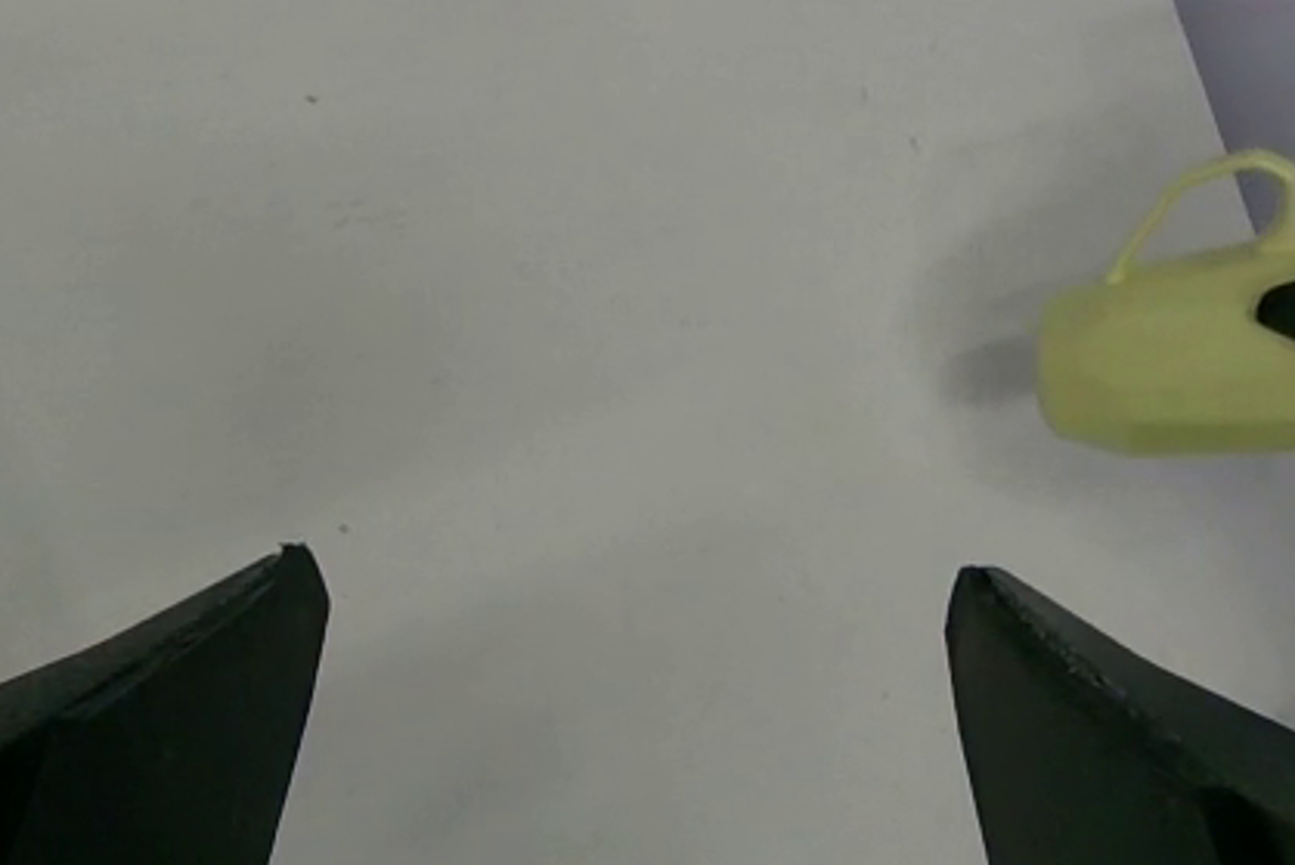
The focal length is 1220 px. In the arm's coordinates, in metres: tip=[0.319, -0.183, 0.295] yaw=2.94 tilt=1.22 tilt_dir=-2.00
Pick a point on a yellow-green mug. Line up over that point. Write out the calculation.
Yellow-green mug: at (1157, 358)
Going straight down, the gripper lands at: (184, 697)
Gap right in the picture ≈ 0.303 m
Gap up in the picture ≈ 0.132 m
Picture right, in the arm's axes = (cos(yaw), sin(yaw)) = (cos(2.94), sin(2.94)) = (-0.980, 0.200)
Picture up, in the arm's axes = (-sin(yaw), cos(yaw)) = (-0.200, -0.980)
Move = gap right * picture right + gap up * picture up = 0.303 * (-0.980, 0.200) + 0.132 * (-0.200, -0.980) = (-0.323, -0.069) m
New position = tip + move = (0.319, -0.183) + (-0.323, -0.069) = (-0.004, -0.252) m
Distance to move = sqrt((-0.323)^2 + (-0.069)^2) = 0.330 m
Lined up to begin with (within 0.02 m)? 0.330 >= 0.02, so no
